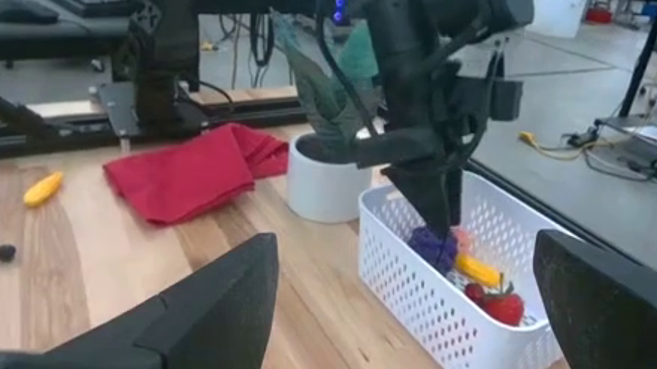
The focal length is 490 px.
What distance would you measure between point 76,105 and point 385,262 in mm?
594

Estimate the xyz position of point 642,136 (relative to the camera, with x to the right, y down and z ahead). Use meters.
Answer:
(1.996, -0.301, 2.919)

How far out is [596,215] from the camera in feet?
7.709

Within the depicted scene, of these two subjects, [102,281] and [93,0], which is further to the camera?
[93,0]

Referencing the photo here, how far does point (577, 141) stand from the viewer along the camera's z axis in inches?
124.58

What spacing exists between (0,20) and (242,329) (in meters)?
1.059

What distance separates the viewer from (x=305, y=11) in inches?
47.24

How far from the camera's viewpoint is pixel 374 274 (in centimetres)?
44.4

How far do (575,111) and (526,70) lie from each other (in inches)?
41.54

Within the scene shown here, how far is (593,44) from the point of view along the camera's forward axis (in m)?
5.580

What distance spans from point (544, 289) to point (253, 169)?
1.828ft

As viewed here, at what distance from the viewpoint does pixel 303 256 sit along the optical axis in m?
0.498

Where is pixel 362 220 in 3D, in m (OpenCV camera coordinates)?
(0.031, 0.032, 0.434)

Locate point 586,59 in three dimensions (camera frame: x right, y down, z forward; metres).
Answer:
(2.868, -1.393, 5.135)

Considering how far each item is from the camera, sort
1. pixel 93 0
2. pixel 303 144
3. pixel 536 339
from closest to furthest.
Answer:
pixel 536 339
pixel 303 144
pixel 93 0

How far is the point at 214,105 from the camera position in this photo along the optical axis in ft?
2.575

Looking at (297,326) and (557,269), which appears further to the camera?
(297,326)

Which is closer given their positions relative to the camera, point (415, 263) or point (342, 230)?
point (415, 263)

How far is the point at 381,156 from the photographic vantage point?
35.3 cm

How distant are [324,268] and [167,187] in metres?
0.210

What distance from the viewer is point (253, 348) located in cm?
9.1

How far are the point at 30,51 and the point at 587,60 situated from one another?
5497mm

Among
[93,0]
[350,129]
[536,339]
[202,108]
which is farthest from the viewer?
[93,0]
